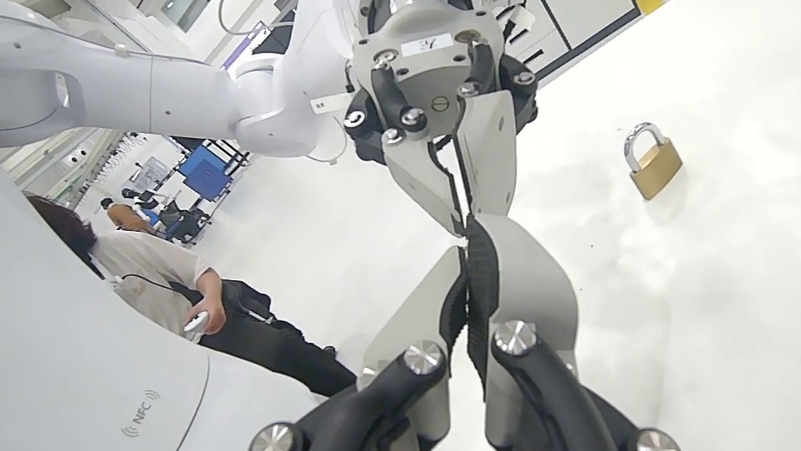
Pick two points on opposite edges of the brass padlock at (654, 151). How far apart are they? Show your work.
True span ≈ 4.4 cm
Edge pixels: (631, 176), (668, 138)
Span in pixels = √((668 - 631)² + (176 - 138)²) = 53 px
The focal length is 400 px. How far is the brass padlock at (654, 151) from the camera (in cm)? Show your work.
Distance = focal length × true span / span in pixels = 400 × 4.4 / 53 = 33.2 cm
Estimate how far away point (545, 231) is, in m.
0.413
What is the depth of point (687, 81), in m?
0.406
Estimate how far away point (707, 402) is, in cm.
22.3
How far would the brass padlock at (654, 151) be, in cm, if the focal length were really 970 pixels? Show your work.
Distance = focal length × true span / span in pixels = 970 × 4.4 / 53 = 80.5 cm
